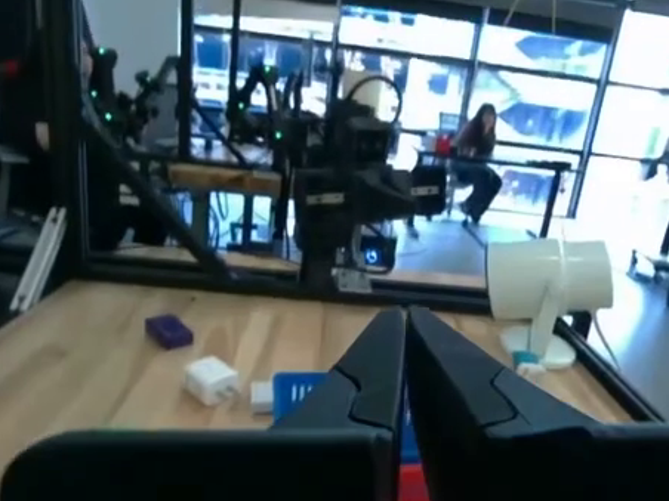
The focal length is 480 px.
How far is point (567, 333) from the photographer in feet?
2.253

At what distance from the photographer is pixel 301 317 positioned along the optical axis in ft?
2.253

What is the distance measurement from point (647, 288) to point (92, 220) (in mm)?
3991

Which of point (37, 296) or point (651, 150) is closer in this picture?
point (37, 296)

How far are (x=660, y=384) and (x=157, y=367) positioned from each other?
99.65 inches

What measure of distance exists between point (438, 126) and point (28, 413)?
422.9 centimetres

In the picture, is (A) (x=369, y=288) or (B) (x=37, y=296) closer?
(B) (x=37, y=296)

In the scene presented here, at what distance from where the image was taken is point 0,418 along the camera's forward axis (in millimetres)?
436

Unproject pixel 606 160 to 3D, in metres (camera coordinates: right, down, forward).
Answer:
(2.448, -0.814, 4.156)

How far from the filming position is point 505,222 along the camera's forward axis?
4.228 metres

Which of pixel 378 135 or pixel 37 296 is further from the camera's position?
pixel 37 296

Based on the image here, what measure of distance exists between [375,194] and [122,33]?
3.490m

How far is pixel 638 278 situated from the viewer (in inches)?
142.61

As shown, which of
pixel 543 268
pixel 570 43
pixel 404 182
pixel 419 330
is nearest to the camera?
pixel 419 330

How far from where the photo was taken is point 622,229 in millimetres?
4133

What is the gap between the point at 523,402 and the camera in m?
0.062

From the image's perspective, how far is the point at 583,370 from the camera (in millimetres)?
612

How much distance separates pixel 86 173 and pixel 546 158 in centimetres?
428.7

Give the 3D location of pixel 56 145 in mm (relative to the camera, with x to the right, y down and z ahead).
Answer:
(-375, -143, 675)

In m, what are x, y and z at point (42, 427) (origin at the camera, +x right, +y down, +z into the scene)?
(-0.251, 0.153, 0.430)

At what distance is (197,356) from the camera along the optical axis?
0.564m

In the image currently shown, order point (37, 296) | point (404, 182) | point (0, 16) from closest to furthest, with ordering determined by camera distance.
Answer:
point (404, 182) → point (37, 296) → point (0, 16)

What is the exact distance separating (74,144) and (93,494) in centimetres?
74.0
